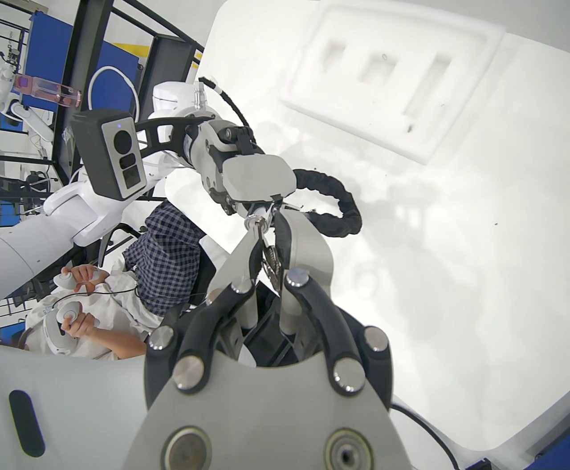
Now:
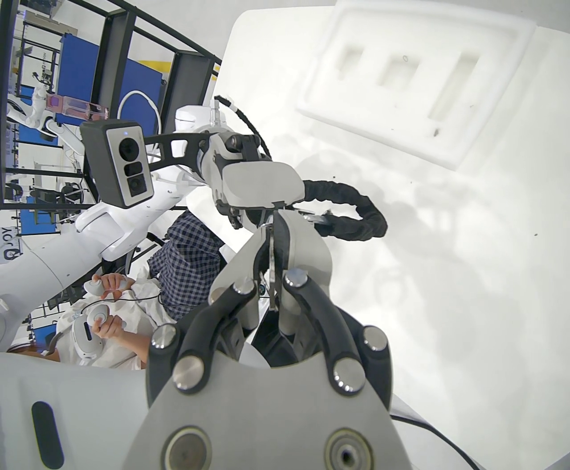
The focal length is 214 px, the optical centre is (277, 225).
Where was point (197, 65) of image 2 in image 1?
[177, 50]
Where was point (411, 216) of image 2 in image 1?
[384, 207]
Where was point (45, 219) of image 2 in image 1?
[8, 210]
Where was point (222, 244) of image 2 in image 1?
[203, 235]
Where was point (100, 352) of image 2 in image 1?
[74, 348]
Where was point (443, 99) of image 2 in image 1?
[418, 98]
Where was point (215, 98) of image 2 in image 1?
[200, 79]
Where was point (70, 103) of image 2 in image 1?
[40, 84]
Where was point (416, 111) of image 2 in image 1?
[392, 107]
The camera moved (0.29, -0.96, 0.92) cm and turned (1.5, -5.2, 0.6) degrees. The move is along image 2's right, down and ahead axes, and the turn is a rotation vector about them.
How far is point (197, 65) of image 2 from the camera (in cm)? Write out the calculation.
Same point in image 1: (177, 50)
Lens distortion: too large to triangulate
Estimated depth: about 100.1 cm
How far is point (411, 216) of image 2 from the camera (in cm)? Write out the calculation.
Same point in image 1: (384, 207)
Lens distortion: small
Corrected for the turn = (384, 207) rotated by (-1.5, 5.2, -0.6) degrees = (409, 211)
Shift in y = 211 - 216 = -5 px, too small to triangulate
Estimated depth: about 34.5 cm
